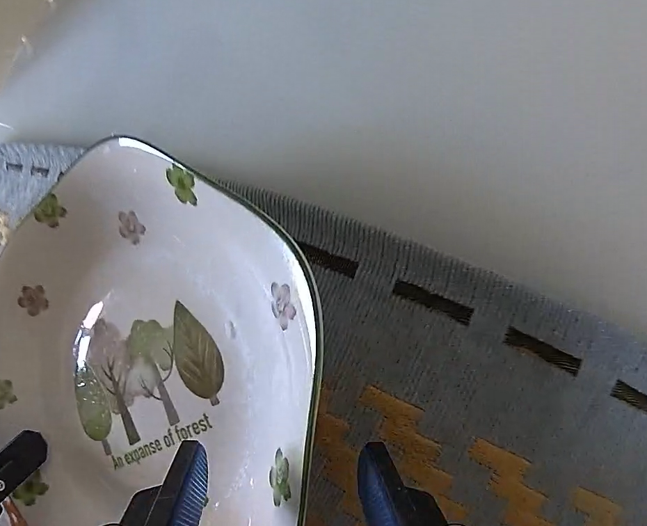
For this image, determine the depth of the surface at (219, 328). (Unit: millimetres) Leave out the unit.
145

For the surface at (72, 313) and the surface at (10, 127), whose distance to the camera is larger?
surface at (10, 127)

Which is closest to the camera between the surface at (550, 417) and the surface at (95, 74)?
surface at (550, 417)

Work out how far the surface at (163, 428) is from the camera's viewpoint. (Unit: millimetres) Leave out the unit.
149

